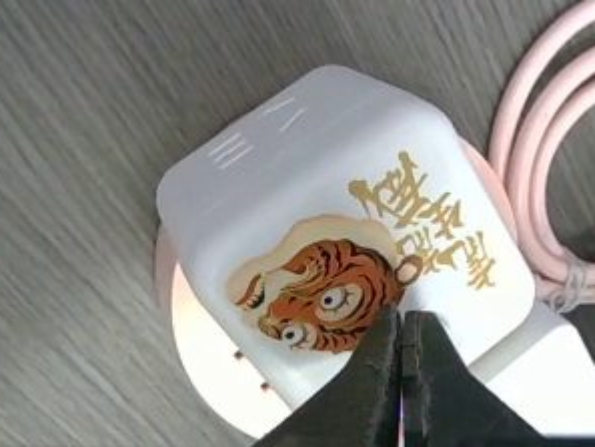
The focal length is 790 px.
Which of the point at (15,367) and the point at (381,117) is the camera farther from?
(a) the point at (381,117)
(b) the point at (15,367)
Answer: b
Estimate depth: the point at (361,377).
(a) 49 millimetres
(b) 108 millimetres
Answer: b
Depth ordering question: the point at (259,215) in front of the point at (17,273) relative to the camera?
(a) No
(b) Yes
Answer: b
Tell me the distance between the point at (259,215) and the point at (17,273).
(a) 99 millimetres
(b) 25 millimetres
(c) 50 millimetres
(d) 13 millimetres
Answer: a
Camera distance of the point at (145,335)?
(a) 577 millimetres
(b) 369 millimetres
(c) 901 millimetres
(d) 236 millimetres
Answer: d
